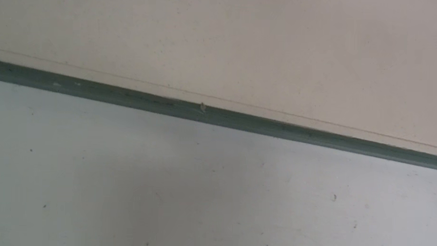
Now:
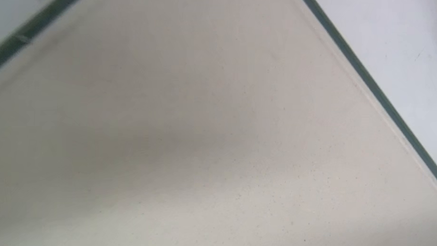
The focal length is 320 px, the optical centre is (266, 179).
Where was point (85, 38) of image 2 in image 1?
out of view
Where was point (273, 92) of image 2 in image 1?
out of view
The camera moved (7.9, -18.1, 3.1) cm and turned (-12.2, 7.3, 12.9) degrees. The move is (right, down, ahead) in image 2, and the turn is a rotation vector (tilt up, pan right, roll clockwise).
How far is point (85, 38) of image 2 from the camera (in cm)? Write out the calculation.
Same point in image 1: out of view, so can't triangulate
Estimated depth: about 14.5 cm
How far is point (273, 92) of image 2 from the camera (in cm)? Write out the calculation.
Same point in image 1: out of view, so can't triangulate
Estimated depth: about 18.0 cm
